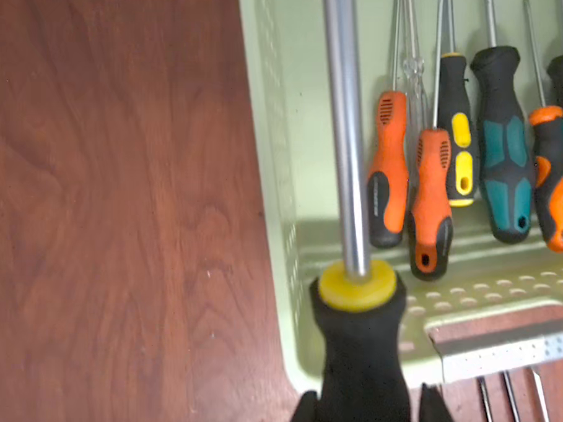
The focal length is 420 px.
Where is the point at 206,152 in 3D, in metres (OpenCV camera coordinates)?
(-0.040, -0.033, 0.258)

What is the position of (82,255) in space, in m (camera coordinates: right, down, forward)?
(-0.105, 0.021, 0.268)

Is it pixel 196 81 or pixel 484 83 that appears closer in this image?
pixel 484 83

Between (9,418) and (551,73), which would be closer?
(551,73)

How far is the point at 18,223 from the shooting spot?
0.878 feet

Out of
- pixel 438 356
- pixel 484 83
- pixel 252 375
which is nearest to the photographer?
pixel 438 356

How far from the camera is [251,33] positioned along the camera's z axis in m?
0.17

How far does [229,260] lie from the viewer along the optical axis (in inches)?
10.41

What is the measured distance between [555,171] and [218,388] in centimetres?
23.4

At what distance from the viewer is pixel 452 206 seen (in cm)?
25.1

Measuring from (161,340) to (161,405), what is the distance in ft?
0.12

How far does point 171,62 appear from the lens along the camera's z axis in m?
0.25

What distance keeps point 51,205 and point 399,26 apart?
0.725 ft

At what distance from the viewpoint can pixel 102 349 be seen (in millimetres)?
274

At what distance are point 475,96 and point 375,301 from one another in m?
0.21

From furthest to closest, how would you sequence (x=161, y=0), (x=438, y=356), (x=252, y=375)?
(x=252, y=375), (x=161, y=0), (x=438, y=356)

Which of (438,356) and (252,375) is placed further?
(252,375)

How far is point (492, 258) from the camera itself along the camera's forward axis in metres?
0.25

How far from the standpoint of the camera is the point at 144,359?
27.4cm

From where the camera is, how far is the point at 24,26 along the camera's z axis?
25.5 cm

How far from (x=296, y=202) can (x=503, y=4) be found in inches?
7.05

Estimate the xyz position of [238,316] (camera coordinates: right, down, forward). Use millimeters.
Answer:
(-22, 57, 268)

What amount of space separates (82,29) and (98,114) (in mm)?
45
